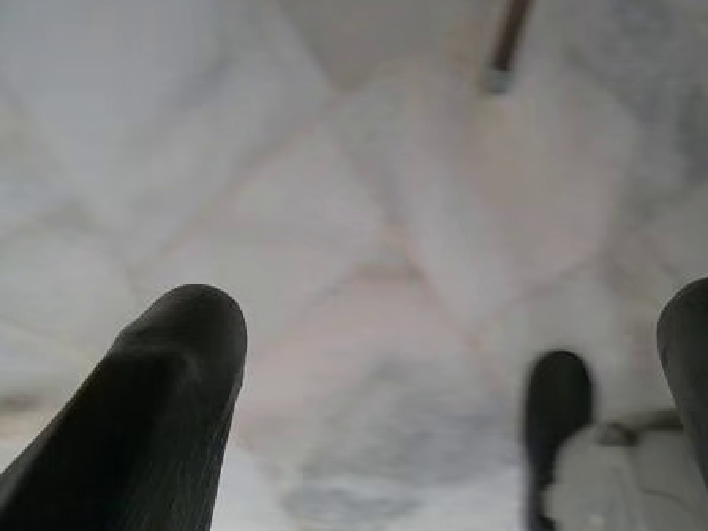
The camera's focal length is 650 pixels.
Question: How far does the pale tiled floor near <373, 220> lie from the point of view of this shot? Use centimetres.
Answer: Approximately 62.5 cm.

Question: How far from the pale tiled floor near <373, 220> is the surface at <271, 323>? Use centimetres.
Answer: Approximately 14.2 cm.

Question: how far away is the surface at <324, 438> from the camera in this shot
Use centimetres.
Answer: Approximately 61.9 cm.

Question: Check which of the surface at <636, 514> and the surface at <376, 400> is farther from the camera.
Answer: The surface at <376, 400>.

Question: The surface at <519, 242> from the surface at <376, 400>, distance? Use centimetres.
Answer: Approximately 20.6 cm.

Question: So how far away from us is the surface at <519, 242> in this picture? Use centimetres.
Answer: Approximately 60.7 cm.

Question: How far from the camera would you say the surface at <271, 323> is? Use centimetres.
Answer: Approximately 63.2 cm.

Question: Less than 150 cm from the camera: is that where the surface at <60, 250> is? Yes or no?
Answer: Yes.

